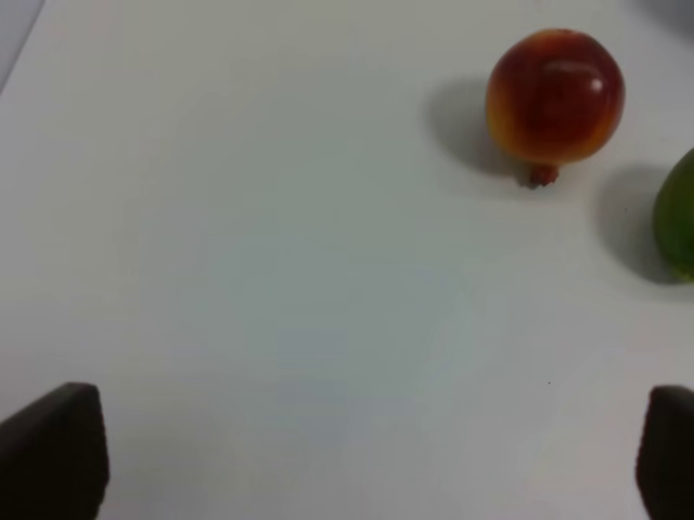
My fingers need to get to the pomegranate. Left or right, up or down, forward or back, by how much each? A rough figure will do. Say it as you would aloud.
Right one hundred eleven millimetres, up seventeen millimetres, forward two hundred seventy-five millimetres

How far into the scene is the green fruit, counting from the camera? A rough figure will do. Say it as you would aloud.
Three hundred fifty-eight millimetres

Which side would I find the green fruit on relative to my fingers, left or right?
Right

